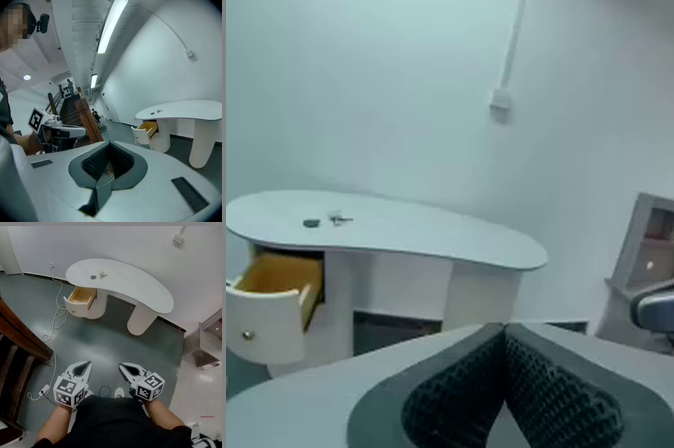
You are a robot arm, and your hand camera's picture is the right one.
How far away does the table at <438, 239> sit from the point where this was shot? about 980 mm
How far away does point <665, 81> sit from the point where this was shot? about 1177 mm
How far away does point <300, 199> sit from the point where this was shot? about 1074 mm
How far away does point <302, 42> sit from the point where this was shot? about 1086 mm
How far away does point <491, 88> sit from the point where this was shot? about 1194 mm
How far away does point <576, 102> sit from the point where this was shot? about 1223 mm
